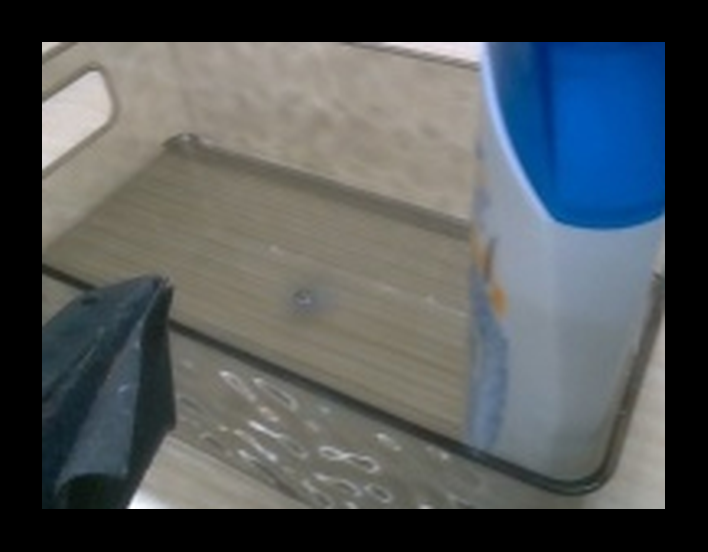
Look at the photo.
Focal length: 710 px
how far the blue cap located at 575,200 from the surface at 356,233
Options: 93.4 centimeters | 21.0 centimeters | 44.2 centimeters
21.0 centimeters
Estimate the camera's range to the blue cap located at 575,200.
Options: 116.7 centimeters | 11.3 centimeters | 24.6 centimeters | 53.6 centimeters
11.3 centimeters
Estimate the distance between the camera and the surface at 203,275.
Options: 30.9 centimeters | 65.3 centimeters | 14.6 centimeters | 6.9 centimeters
30.9 centimeters
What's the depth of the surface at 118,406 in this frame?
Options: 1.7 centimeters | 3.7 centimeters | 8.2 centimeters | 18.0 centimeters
8.2 centimeters
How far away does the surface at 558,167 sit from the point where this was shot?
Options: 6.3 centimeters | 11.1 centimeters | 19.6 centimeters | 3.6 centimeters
11.1 centimeters
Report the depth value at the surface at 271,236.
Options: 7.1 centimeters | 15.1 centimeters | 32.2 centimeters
32.2 centimeters
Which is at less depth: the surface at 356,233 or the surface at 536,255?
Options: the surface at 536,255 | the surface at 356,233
the surface at 536,255
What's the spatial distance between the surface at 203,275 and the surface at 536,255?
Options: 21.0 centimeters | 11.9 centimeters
21.0 centimeters
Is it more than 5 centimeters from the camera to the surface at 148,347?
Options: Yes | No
Yes
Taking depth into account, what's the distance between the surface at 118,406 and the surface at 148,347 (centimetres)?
1.0 centimeters
